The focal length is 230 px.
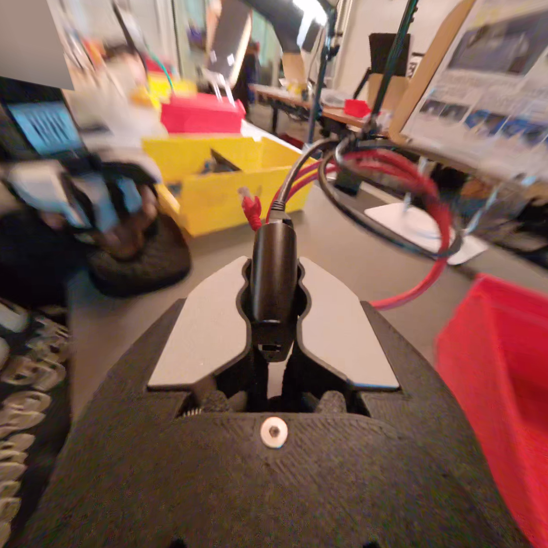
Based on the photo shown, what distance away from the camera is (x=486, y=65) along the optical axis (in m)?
0.374

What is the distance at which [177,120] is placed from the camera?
0.811m

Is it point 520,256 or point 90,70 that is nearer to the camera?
point 90,70

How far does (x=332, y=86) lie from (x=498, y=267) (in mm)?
5698

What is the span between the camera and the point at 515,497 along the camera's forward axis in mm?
118

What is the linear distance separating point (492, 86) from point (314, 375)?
0.563 metres

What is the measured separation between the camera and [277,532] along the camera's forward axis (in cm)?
3.8

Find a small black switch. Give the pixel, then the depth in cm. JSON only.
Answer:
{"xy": [273, 278], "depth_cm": 10.0}

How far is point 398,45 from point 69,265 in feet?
5.807

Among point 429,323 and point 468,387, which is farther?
point 429,323

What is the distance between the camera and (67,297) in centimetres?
28.2

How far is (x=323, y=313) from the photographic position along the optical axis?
3.43 inches

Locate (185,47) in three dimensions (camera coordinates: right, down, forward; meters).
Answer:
(-1.599, -4.073, 4.134)

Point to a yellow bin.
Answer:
(225,175)

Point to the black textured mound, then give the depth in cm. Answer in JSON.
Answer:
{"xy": [139, 267], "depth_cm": 30.5}

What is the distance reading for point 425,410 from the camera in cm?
5.8

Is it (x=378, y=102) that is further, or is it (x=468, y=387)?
(x=378, y=102)

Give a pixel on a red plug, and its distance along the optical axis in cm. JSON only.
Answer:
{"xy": [252, 206], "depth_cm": 14.9}

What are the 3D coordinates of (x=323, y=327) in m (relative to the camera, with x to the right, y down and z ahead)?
(0.018, 0.019, 0.081)

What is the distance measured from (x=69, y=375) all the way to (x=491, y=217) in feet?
11.483

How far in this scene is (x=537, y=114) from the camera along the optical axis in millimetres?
338
